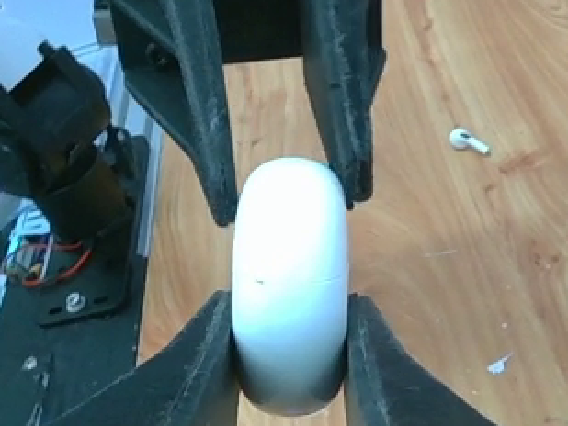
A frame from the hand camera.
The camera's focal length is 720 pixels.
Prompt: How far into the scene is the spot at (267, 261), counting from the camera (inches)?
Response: About 4.7 in from the camera.

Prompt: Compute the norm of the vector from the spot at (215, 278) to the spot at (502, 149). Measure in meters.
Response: Straight line: 0.229 m.

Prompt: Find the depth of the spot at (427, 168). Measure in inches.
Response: Roughly 20.8 in from the viewpoint.

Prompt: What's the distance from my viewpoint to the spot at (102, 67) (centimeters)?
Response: Around 78.3 cm.

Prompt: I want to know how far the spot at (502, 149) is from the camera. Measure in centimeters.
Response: 51.8 cm.

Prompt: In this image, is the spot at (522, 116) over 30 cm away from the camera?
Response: yep

